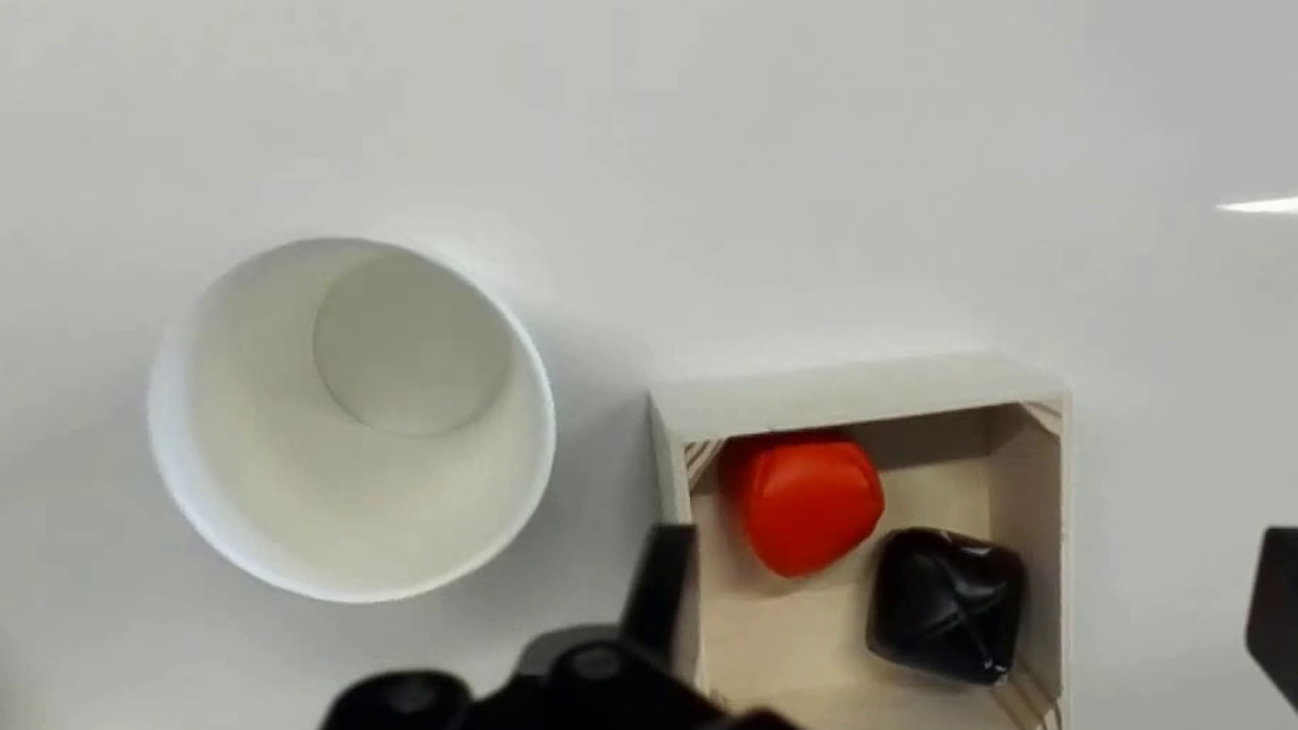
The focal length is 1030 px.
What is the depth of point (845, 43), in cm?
35.0
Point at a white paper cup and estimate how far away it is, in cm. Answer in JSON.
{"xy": [352, 410], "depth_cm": 33.6}
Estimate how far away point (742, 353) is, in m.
0.368
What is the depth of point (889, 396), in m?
0.335
